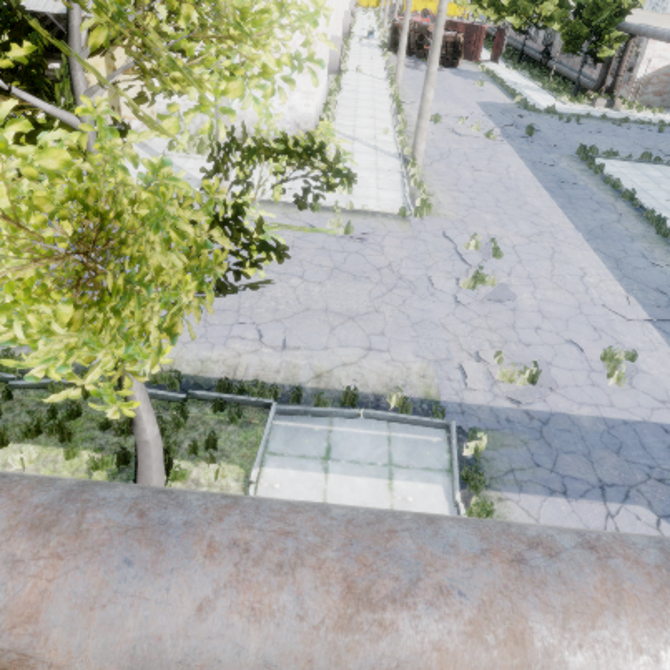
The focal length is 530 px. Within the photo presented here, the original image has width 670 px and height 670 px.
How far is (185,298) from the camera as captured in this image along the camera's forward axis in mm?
3434

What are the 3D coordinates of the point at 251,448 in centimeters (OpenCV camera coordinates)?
(-132, 173, 888)

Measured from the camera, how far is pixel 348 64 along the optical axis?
38919mm

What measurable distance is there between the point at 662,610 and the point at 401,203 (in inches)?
658

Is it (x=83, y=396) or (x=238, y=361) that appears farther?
(x=238, y=361)

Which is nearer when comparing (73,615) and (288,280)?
(73,615)

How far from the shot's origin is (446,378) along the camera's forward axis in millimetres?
10621

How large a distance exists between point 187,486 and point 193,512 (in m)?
6.92

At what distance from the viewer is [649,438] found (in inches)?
387

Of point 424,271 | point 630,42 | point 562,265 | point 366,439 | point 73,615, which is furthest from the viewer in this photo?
point 630,42

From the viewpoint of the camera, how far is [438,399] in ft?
33.2

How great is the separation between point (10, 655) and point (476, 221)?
16.8 metres

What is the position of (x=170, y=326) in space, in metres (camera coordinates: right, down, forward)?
(-1.26, -0.09, 4.13)

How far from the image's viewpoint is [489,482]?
28.7 feet

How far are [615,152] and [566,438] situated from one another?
20155 millimetres

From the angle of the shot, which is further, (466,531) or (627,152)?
(627,152)

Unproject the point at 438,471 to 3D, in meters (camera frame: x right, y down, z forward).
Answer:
(1.65, 2.09, 8.84)

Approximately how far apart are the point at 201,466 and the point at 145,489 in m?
6.99

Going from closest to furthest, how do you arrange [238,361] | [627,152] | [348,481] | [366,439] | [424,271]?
1. [348,481]
2. [366,439]
3. [238,361]
4. [424,271]
5. [627,152]

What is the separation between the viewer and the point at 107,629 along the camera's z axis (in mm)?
1544

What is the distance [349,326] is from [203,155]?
11476 millimetres

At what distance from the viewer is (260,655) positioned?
155 cm

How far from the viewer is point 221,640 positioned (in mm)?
1547
